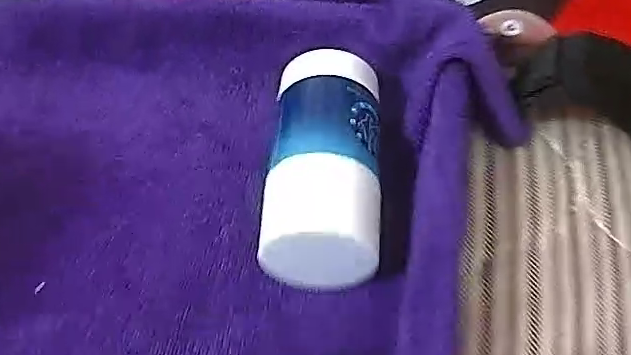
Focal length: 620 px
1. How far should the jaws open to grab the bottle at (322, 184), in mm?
33 millimeters
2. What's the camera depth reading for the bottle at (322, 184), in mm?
176 millimeters
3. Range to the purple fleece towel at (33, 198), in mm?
228 millimeters
